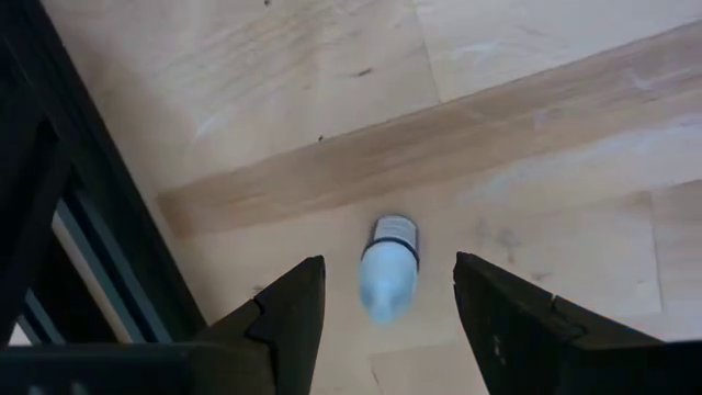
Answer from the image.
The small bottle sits 10.9cm from the camera.
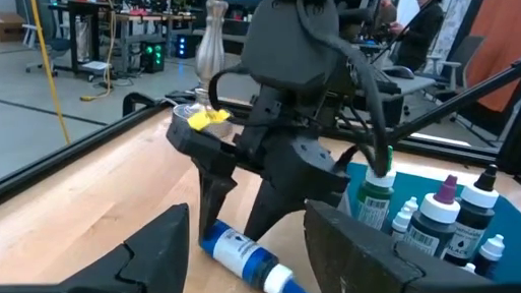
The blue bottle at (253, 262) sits 28.6cm from the camera.
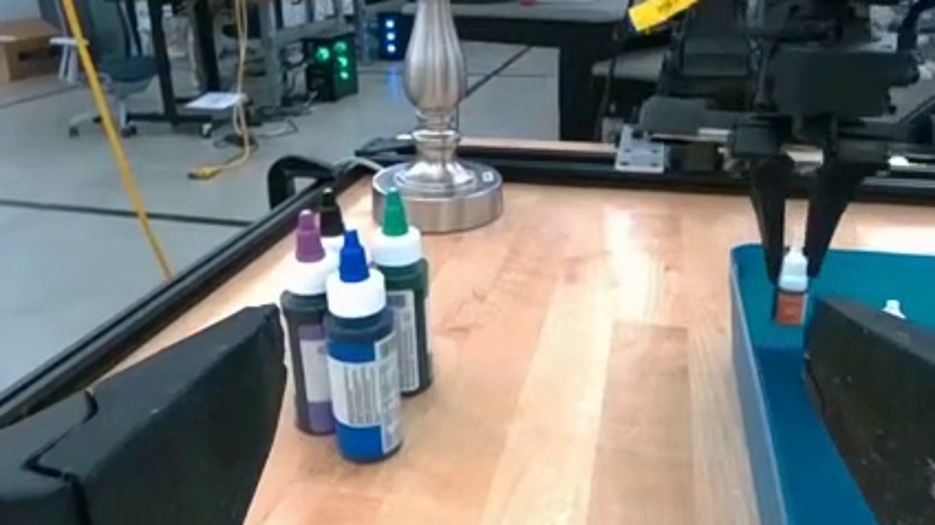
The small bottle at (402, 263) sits 39.1cm from the camera.
